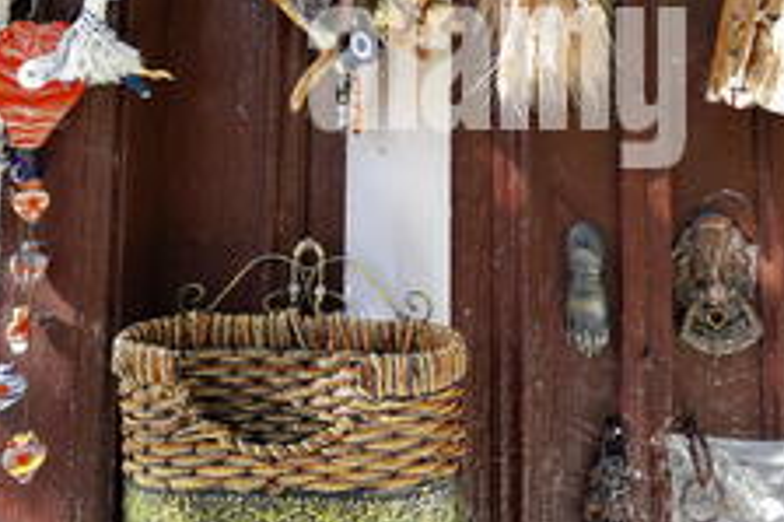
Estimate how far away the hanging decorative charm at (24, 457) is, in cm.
138.4
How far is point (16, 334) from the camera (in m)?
1.403
